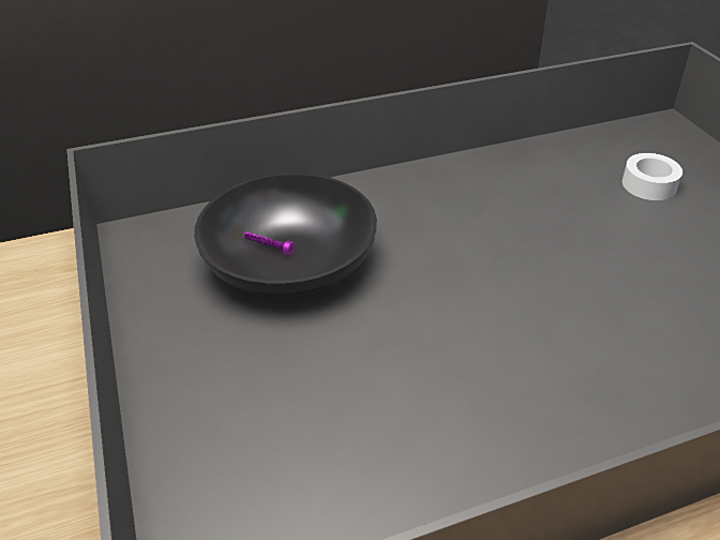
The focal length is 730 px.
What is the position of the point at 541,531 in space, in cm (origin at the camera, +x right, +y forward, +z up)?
(9.3, 37.0, -13.4)

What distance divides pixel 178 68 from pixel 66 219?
0.848 feet

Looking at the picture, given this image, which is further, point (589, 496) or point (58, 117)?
point (58, 117)

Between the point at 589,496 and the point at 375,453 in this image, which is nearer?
the point at 589,496

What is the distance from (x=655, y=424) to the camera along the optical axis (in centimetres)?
45.7

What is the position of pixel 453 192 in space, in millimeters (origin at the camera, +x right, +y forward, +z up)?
(85, 656, 70)

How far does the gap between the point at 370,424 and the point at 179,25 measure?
611 mm

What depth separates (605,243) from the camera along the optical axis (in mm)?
596

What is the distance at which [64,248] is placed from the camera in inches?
24.02

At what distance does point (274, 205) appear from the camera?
2.020 ft

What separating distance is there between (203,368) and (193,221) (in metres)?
0.170

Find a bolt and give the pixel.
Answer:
(273,243)

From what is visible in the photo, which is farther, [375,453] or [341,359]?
[341,359]

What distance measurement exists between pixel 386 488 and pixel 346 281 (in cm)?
18.5

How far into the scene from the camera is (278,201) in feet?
2.022

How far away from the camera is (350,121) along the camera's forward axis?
0.647 metres

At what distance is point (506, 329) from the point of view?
0.524 meters

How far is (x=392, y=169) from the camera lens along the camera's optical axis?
68.5cm
